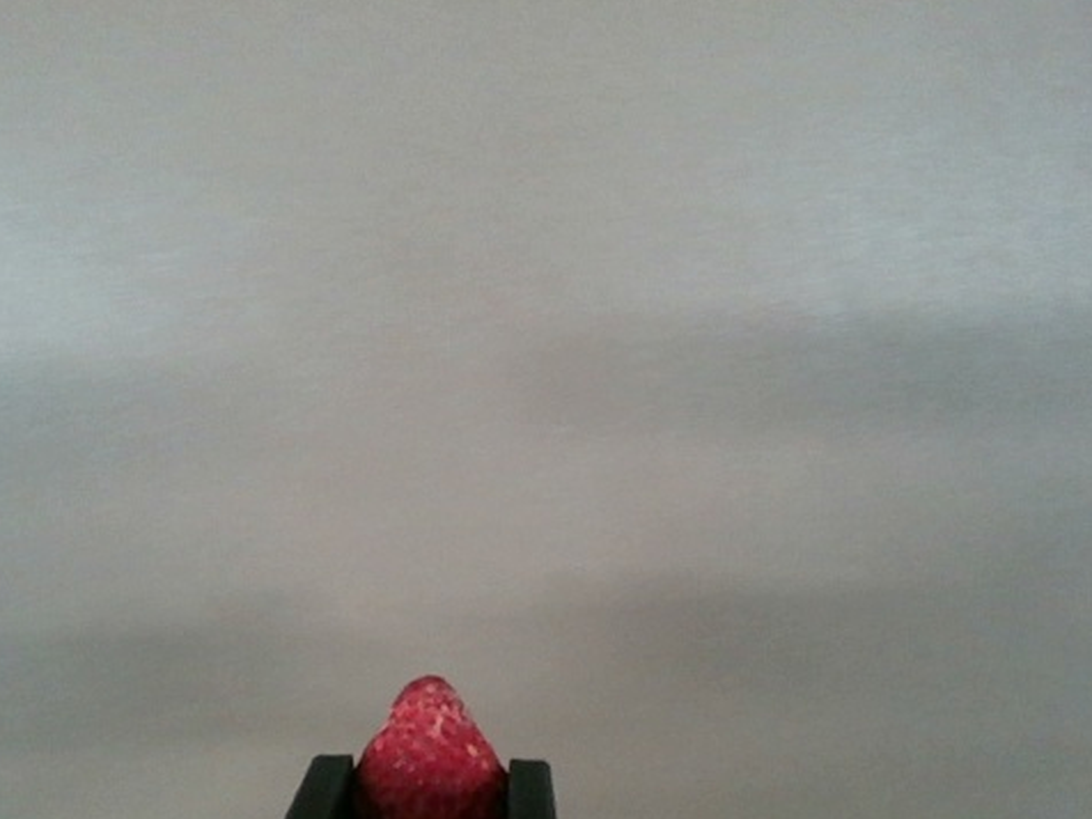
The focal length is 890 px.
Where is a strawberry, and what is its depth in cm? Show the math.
Position in the image: (430, 792)
Opposite edges: (352, 792), (508, 792)
Size in the image = 508 - 352 = 156 px
Actual size ≈ 2.6 cm
Distance = focal length × actual size / size in the image = 890 × 2.6 / 156 = 14.8 cm
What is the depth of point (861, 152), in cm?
24.3
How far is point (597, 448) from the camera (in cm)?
25.8
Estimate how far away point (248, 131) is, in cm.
23.8
